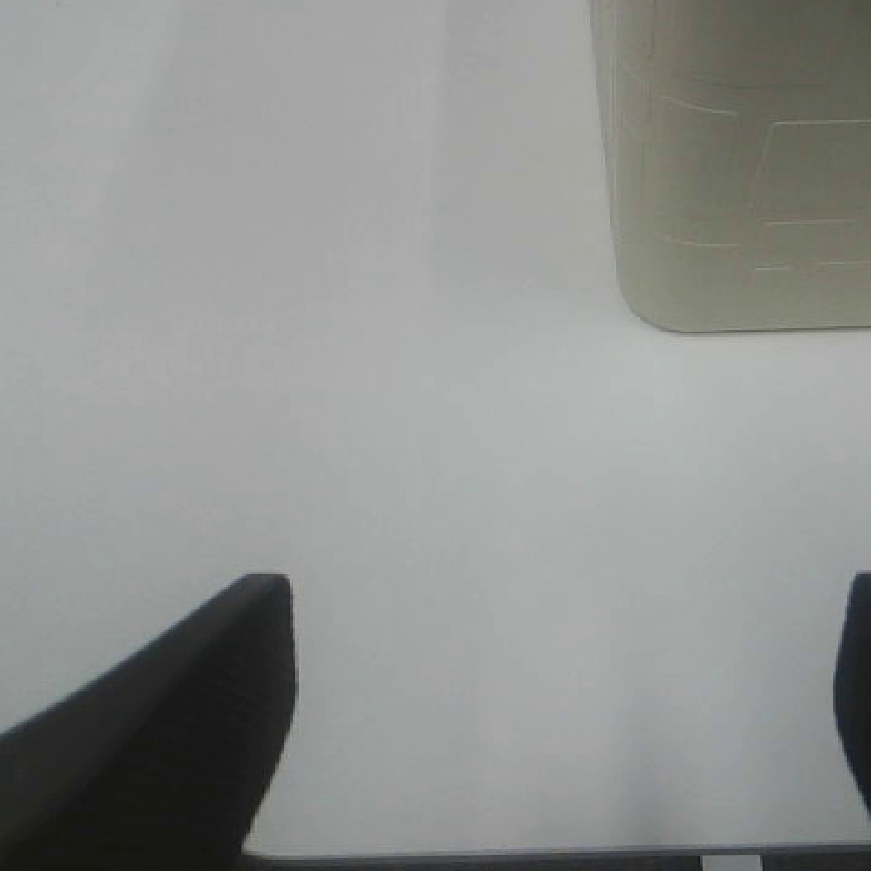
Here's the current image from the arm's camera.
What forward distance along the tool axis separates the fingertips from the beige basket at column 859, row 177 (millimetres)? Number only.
232
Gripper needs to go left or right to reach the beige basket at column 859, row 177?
right
